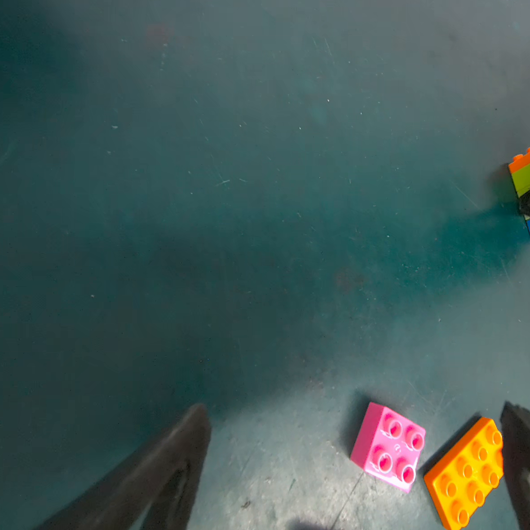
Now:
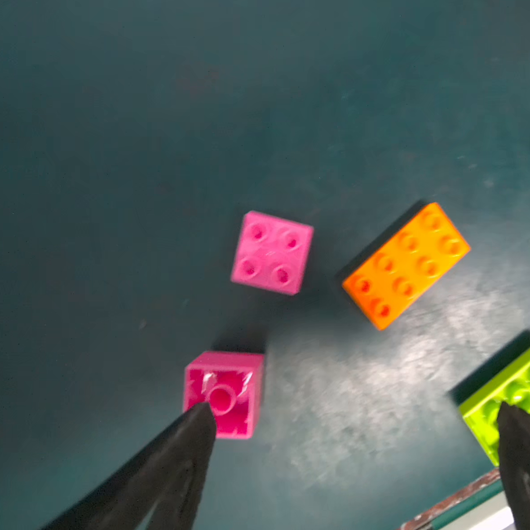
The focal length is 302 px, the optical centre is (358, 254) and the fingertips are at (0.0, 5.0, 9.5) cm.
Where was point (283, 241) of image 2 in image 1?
[409, 441]
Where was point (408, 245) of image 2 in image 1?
[479, 455]
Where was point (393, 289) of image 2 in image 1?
[468, 494]
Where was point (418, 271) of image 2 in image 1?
[485, 480]
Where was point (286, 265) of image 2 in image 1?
[410, 465]
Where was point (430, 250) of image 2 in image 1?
[492, 462]
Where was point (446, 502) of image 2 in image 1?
out of view
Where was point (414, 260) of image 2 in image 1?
[482, 469]
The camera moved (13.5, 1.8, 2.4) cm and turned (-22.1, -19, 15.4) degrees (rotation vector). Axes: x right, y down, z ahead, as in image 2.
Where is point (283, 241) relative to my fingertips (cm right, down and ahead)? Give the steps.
In image 1: (409, 441)
Lens distortion: small
With the camera's turn undone = (409, 441) rotated by (22.1, 19, -15.4) degrees = (541, 287)
Shift in x = 541 - 283 = 258 px
Pixels from centre = 541 - 358 = 183 px
Depth = (focal length × move right - pixels from centre × move ahead) / shift = (302 × 13.5 - 183 × 2.4) / 258 = (4077 - 439.2) / 258 = 3637.8 / 258 = 14.1 cm
Right of the camera = (x - centre x) × depth / focal length = (283 - 358) × 14.1 / 302 = -3.5 cm
Down from the camera = (y - centre y) × depth / focal length = (241 - 254) × 14.1 / 302 = -0.6 cm
Offset = (right, down, depth) - fingertips = (-3.5, -0.6, 14.1) - (0.0, 5.0, 9.5) = (-3.5, -5.6, 4.6) cm
Between the fingers? no
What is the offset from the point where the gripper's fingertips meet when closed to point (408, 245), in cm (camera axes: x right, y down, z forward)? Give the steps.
In image 1: (479, 455)
Lens distortion: small
With the camera's turn undone = (479, 455) rotated by (22.1, 19, -15.4) degrees = (627, 289)
Shift in x = 627 - 408 = 219 px
Pixels from centre = 627 - 358 = 269 px
Depth = (focal length × move right - pixels from centre × move ahead) / shift = (302 × 13.5 - 269 × 2.4) / 219 = (4077 - 645.6) / 219 = 3431.4 / 219 = 15.7 cm
Right of the camera = (x - centre x) × depth / focal length = (408 - 358) × 15.7 / 302 = 2.6 cm
Down from the camera = (y - centre y) × depth / focal length = (245 - 254) × 15.7 / 302 = -0.5 cm
Offset = (right, down, depth) - fingertips = (2.6, -0.5, 15.7) - (0.0, 5.0, 9.5) = (2.6, -5.5, 6.2) cm
Between the fingers? no
